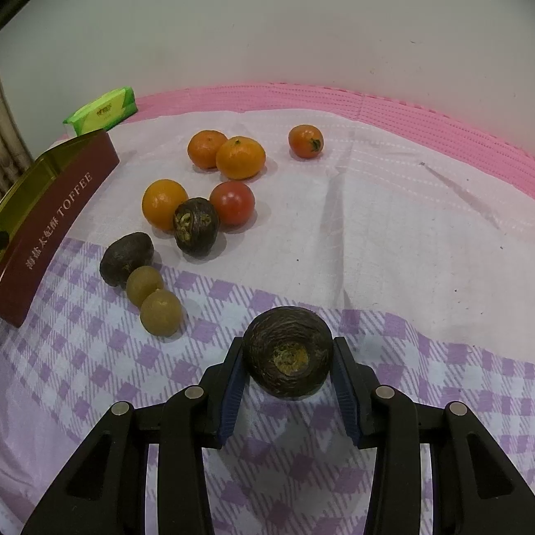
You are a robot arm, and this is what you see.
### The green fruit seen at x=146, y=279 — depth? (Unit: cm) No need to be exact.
13 cm.

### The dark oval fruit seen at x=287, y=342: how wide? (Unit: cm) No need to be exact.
Around 4 cm across.

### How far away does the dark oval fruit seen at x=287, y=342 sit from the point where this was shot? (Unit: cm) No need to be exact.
Somewhere near 10 cm.

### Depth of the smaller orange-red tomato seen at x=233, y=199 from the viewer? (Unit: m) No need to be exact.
The depth is 0.15 m.

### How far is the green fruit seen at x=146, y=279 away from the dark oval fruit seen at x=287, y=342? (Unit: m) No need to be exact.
~0.09 m

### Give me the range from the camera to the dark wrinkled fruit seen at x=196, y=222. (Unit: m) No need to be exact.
Approximately 0.14 m.

